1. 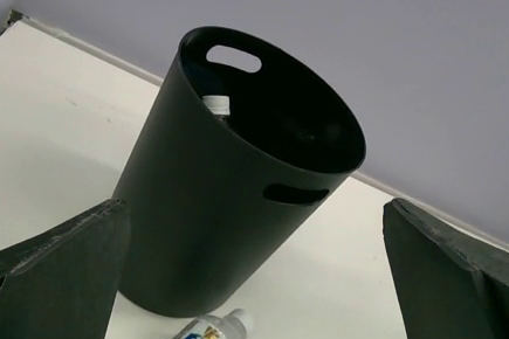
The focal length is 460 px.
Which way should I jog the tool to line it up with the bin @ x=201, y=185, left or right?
Left.
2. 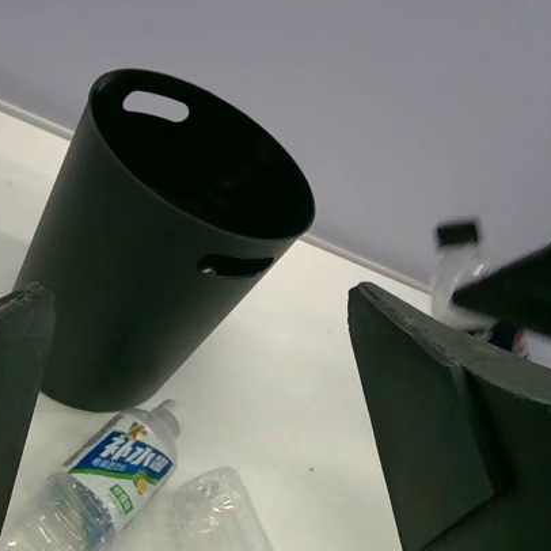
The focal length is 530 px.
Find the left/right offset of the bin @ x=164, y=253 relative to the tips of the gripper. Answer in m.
0.031 m left.
